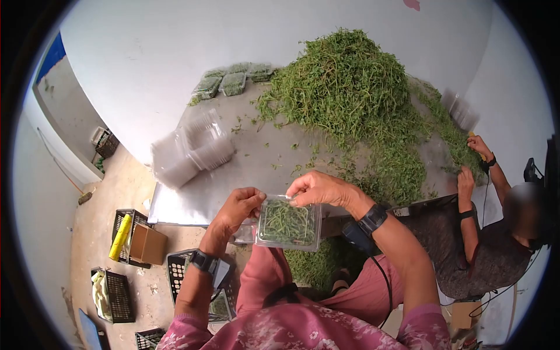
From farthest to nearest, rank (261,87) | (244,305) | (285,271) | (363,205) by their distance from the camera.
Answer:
1. (261,87)
2. (285,271)
3. (244,305)
4. (363,205)

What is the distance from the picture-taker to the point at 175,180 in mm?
433

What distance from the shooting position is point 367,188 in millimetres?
444

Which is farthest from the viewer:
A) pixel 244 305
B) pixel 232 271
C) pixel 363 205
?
pixel 232 271

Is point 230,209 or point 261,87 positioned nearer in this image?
point 230,209

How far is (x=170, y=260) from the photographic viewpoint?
0.886 metres

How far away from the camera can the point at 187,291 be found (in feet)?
0.865

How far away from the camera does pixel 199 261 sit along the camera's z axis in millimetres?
297

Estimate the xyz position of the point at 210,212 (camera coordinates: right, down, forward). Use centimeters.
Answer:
(-20.2, 8.4, 43.9)

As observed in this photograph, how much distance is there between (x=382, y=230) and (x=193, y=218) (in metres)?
0.454

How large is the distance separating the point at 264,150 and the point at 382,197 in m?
0.372

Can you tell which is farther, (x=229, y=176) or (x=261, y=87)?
(x=261, y=87)

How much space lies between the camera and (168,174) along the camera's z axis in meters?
0.399

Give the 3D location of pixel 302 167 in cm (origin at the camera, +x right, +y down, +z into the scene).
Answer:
(4.5, -3.5, 49.9)

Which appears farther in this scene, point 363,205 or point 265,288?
point 265,288

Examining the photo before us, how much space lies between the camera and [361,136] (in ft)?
1.802

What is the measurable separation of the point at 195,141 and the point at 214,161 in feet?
0.320

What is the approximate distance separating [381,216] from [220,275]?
321 millimetres

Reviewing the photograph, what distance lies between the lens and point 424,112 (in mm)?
645

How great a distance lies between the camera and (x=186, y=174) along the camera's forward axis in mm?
440

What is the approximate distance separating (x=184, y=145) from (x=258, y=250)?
383 mm

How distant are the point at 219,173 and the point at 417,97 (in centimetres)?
104.0

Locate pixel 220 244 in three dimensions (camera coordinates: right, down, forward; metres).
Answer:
(-0.133, 0.129, 0.328)
